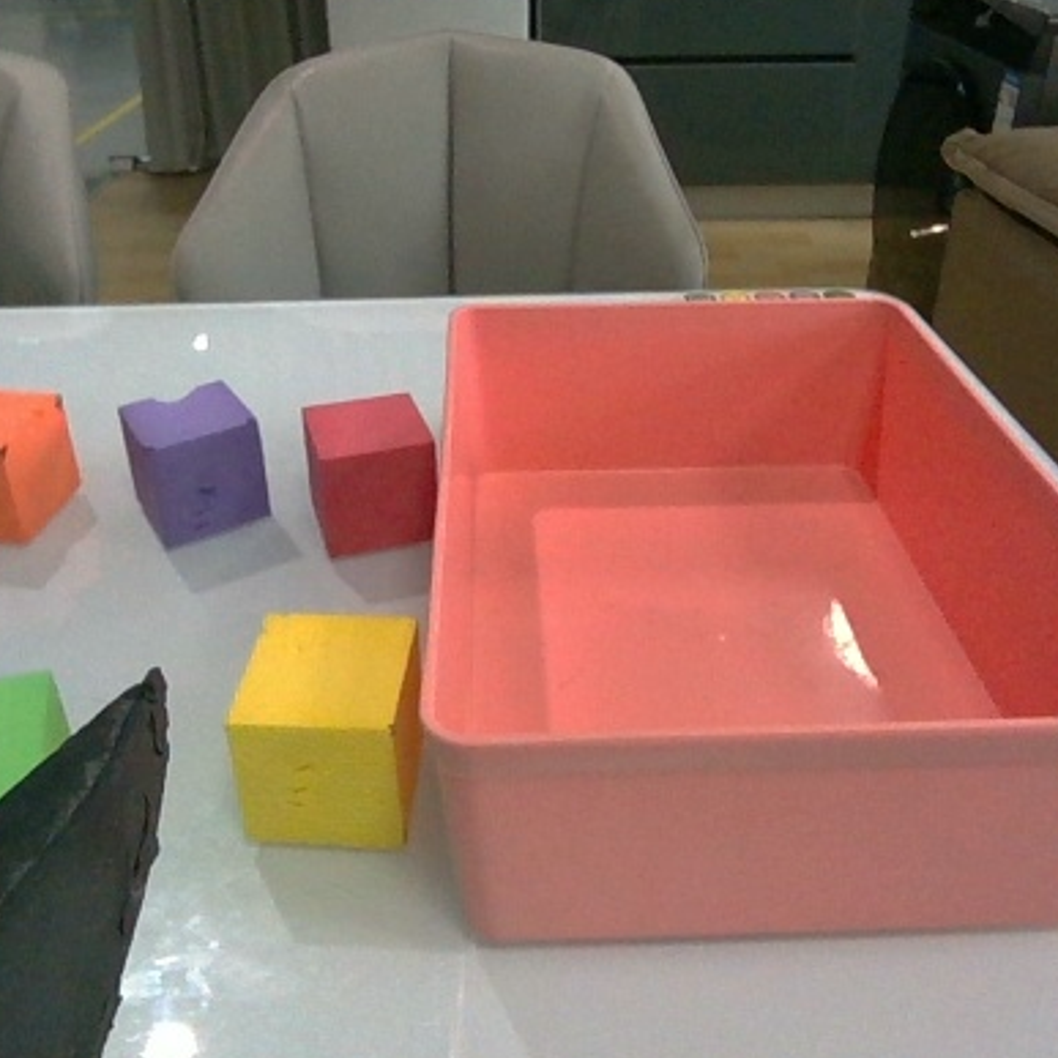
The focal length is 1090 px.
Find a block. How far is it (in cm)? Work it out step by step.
Position in the image: (323, 714)
Edges: (323, 616), (323, 843)
Size in pixels = 843 - 616 = 227 px
Physical size ≈ 8.4 cm
Distance from the camera = focal length × physical size / size in pixels = 1090 × 8.4 / 227 = 40.3 cm
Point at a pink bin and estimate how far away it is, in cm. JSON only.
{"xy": [772, 605], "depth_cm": 53.0}
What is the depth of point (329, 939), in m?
0.380
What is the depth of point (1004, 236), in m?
1.593
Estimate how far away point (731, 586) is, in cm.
54.4
